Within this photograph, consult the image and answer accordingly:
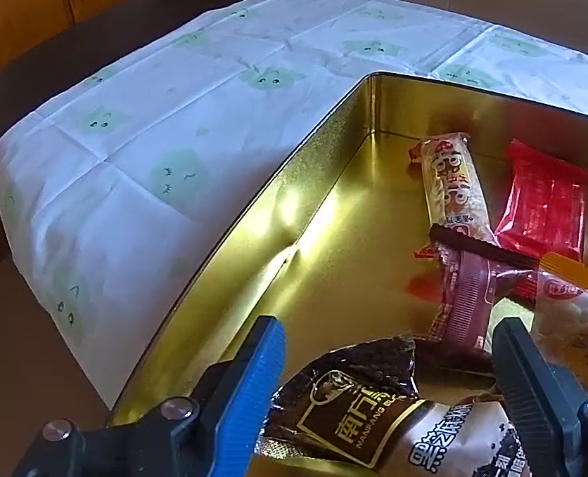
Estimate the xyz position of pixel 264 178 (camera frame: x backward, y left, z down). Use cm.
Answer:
(-29.5, 2.1, -4.0)

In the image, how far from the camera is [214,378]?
9.6 cm

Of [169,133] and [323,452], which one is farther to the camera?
[169,133]

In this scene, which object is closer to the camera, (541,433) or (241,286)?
(541,433)

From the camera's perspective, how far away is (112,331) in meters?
0.23

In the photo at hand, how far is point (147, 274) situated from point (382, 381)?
15.5 cm

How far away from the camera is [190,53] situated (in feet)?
1.52

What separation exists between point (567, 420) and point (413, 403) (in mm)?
88

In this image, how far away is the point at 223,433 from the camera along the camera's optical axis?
78mm

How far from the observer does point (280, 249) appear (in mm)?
239

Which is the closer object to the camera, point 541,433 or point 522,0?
point 541,433

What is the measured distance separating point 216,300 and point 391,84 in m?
0.19

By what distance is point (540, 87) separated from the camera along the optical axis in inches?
13.55

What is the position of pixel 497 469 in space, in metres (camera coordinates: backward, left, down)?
(-0.112, -0.060, 0.076)

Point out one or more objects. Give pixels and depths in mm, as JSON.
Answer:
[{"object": "brown sesame packet", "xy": [390, 428], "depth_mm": 134}]

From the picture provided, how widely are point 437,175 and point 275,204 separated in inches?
3.72

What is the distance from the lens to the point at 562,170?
0.24m

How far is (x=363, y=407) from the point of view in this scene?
145 millimetres
